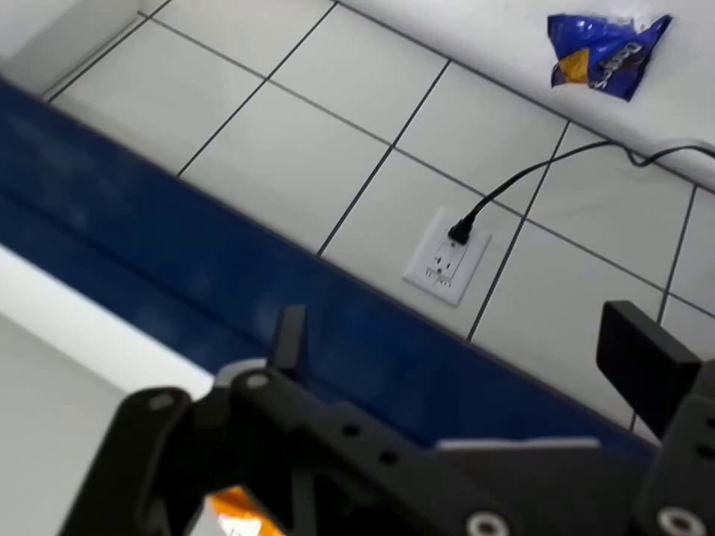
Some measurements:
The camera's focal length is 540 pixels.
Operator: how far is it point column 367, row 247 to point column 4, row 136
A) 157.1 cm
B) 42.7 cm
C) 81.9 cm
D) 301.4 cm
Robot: B
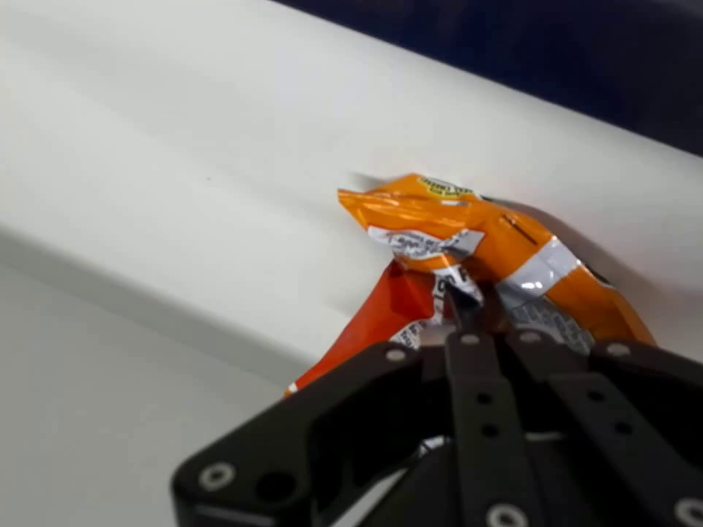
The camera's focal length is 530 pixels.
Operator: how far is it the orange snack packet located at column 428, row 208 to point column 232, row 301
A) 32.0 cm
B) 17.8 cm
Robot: B
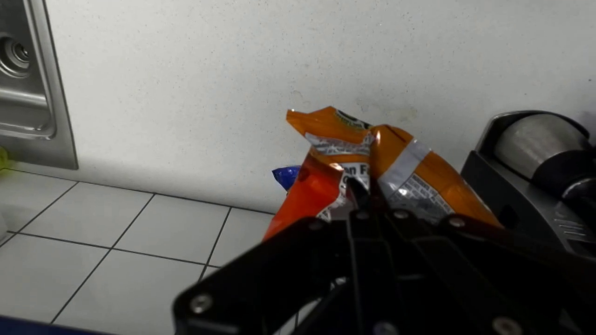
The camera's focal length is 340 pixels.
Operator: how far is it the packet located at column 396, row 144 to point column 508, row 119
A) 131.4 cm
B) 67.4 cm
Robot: B
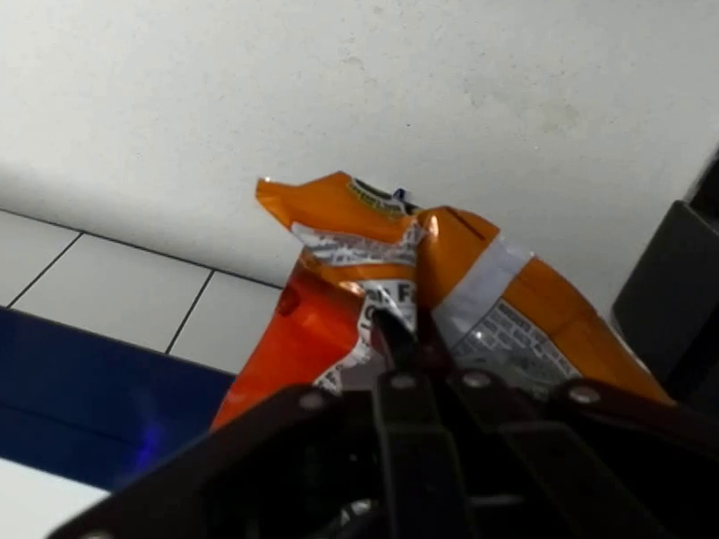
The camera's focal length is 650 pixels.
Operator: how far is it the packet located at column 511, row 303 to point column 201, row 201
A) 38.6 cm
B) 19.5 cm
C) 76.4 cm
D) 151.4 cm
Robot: C
